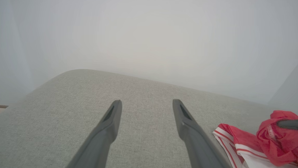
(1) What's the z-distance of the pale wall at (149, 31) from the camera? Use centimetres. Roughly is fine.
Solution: I'd say 55 centimetres.
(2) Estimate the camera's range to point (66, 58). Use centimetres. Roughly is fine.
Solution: I'd estimate 64 centimetres.
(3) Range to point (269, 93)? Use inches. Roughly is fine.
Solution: Maybe 27 inches.
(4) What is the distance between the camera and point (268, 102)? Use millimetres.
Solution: That's 697 millimetres.
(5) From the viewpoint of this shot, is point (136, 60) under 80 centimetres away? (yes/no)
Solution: yes
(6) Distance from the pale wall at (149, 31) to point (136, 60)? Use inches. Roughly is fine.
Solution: It comes to 6 inches.
